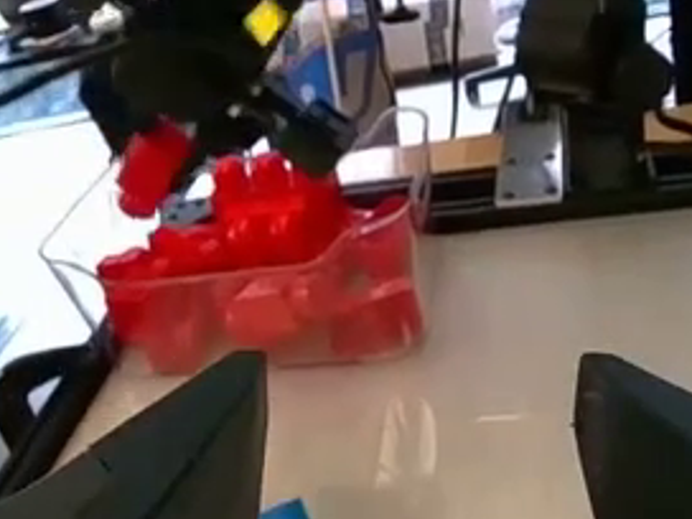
By my estimate, point (469, 332) is 53.9 cm from the camera.
Looking through the camera, point (108, 375) is about 58.6 cm away.
Point (41, 128) sits 369.3 cm from the camera.
Compared with point (377, 326), point (558, 212) is farther from the lens by 8.8 cm.
Depth-wise, of point (230, 47) and point (634, 217), the nearer is point (230, 47).
A string stretched from point (230, 47) to point (108, 375) would measure 29.7 cm.
